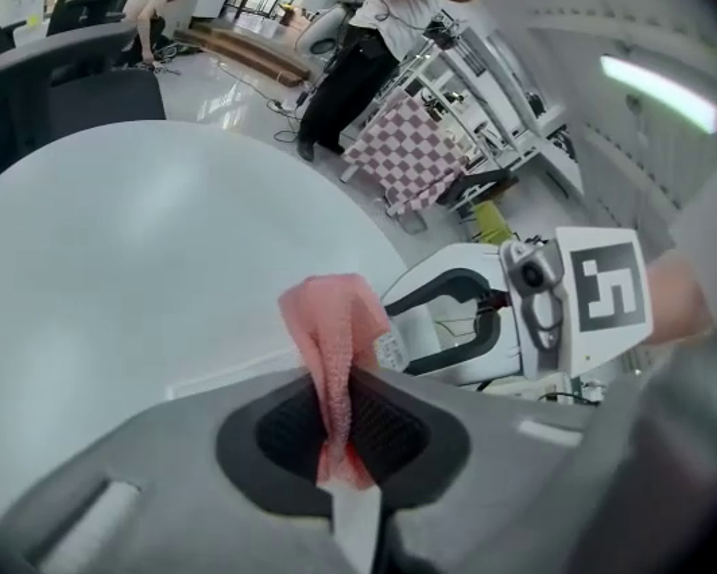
<question>Compare the point at (204, 119) with the point at (181, 310): which one is closer to the camera?</question>
<answer>the point at (181, 310)</answer>
<question>Compute the depth of the point at (321, 156) in camera coordinates. Give it in centimeters.</question>
<answer>145.6 centimeters</answer>
<question>I'm wondering how far the point at (321, 156) is from the point at (258, 240). Give it in centimeters.</question>
<answer>168.0 centimeters</answer>
<question>So how far is the point at (204, 119) from the point at (276, 103)? Give it in centimeters.</question>
<answer>75.9 centimeters</answer>
<question>Can you measure the point at (181, 310) to the point at (197, 349)? Give it in centimeters.</question>
<answer>2.6 centimeters</answer>
<question>Estimate the distance between the camera and the point at (258, 240). Give it in centimeters.</question>
<answer>14.6 centimeters</answer>
